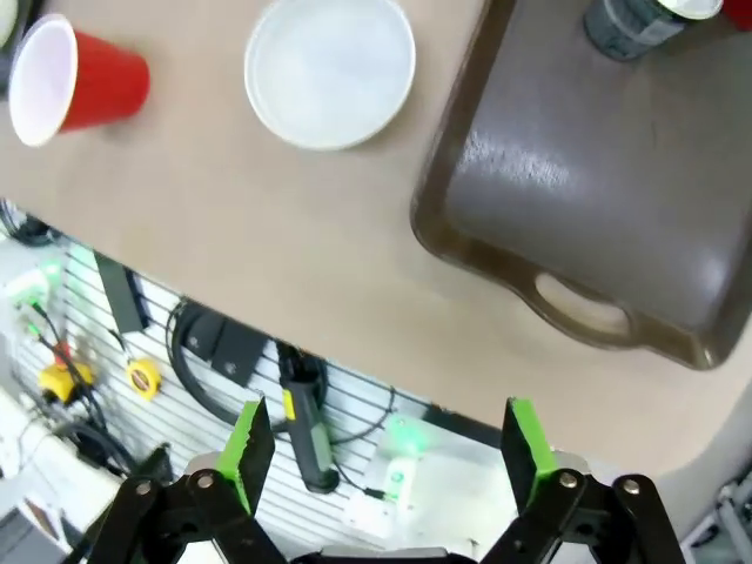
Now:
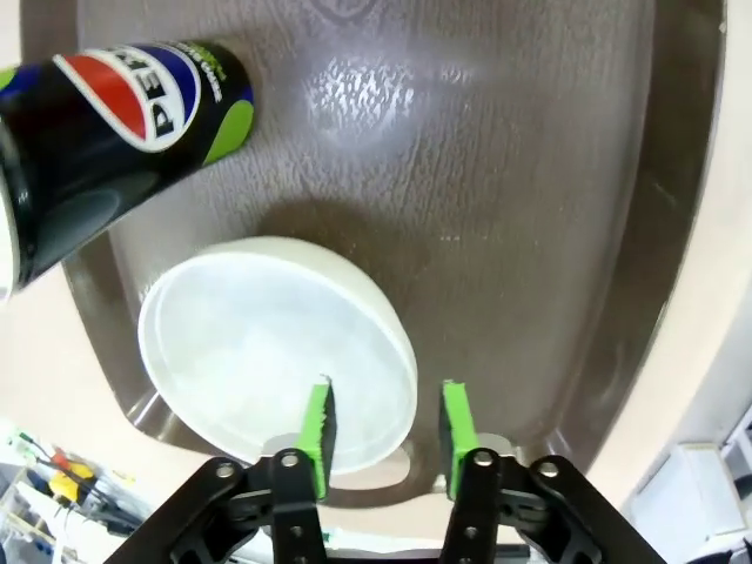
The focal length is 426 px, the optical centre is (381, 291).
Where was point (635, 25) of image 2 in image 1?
out of view
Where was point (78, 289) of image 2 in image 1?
[470, 83]
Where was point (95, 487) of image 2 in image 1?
[92, 394]
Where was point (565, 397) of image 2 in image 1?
[725, 299]
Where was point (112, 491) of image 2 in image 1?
[105, 409]
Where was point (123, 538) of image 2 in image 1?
[91, 466]
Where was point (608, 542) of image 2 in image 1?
on the gripper
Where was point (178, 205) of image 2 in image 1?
[574, 76]
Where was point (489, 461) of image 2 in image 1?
on the gripper
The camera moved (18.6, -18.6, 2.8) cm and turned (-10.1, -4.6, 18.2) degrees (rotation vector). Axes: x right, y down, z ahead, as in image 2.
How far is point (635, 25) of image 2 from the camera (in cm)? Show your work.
Match in image 1: out of view, so can't triangulate
Depth by eye ≈ 11.4 cm
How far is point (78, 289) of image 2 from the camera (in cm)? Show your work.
Match in image 1: (470, 83)
Lens distortion: too large to triangulate
Depth by eye ≈ 18.7 cm
